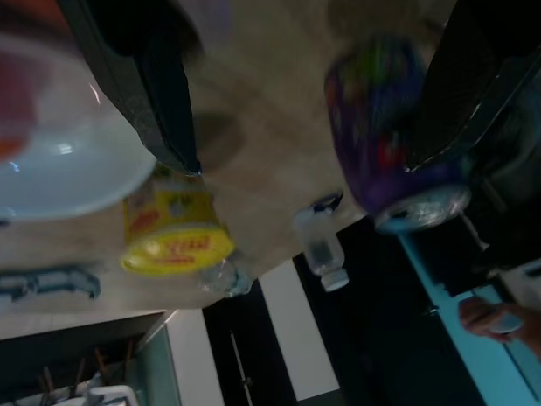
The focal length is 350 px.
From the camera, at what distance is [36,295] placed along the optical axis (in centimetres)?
47.9

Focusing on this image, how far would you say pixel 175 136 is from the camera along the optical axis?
0.279ft

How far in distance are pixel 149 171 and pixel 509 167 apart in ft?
0.836

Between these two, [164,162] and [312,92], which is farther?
[312,92]

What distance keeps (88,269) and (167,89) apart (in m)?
0.497

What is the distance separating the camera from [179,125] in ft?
0.287

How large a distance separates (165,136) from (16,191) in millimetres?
248

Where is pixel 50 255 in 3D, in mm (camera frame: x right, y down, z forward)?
(-272, 66, 435)

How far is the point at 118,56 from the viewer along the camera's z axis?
62 mm

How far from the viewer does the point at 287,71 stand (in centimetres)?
30.5

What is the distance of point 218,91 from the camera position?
0.299 m

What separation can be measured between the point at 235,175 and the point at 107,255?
220mm

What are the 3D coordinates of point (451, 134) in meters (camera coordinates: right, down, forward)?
(0.044, -0.017, 0.086)

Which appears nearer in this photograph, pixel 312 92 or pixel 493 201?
pixel 493 201

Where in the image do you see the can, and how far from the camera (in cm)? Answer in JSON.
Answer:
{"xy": [385, 152], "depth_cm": 19.4}

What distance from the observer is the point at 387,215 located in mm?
197

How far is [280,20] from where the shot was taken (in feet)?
0.855

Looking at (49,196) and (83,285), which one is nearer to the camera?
(49,196)
